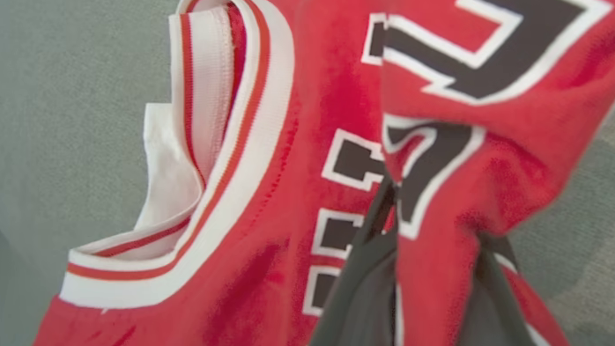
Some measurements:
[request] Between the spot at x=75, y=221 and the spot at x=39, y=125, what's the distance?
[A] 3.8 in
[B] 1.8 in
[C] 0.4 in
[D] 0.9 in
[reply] [A] 3.8 in
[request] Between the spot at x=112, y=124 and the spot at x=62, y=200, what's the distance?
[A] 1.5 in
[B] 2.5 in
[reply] [B] 2.5 in
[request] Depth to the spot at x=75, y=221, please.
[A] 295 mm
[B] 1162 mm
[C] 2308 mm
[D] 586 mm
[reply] [A] 295 mm
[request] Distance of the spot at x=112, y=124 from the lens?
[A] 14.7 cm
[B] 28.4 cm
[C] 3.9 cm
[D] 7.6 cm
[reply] [B] 28.4 cm
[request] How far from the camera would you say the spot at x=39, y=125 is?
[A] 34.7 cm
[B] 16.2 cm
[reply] [A] 34.7 cm
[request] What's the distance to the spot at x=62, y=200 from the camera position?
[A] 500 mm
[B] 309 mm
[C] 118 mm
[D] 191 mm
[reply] [B] 309 mm
